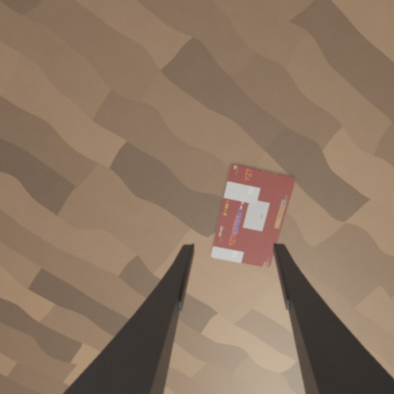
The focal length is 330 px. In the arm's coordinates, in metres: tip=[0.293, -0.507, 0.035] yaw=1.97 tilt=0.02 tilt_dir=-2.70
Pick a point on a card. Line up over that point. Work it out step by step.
Card: pixel (251, 216)
Going straight down, the gripper lands at: (233, 175)
Gap right in the image ~ 0.014 m
Gap up in the image ~ -0.035 m
Image right, in the arm's axes = (cos(yaw), sin(yaw)) = (cos(1.97), sin(1.97)) = (-0.389, 0.921)
Image up, in the arm's axes = (-sin(yaw), cos(yaw)) = (-0.921, -0.389)
Move = gap right * image right + gap up * image up = 0.014 * (-0.389, 0.921) + (-0.035) * (-0.921, -0.389) = (0.027, 0.027) m
New position = tip + move = (0.293, -0.507) + (0.027, 0.027) = (0.320, -0.480) m
Length of the move = sqrt(0.027**2 + 0.027**2) = 0.038 m
Already lined up (within 0.02 m)? 0.038 >= 0.02, so no
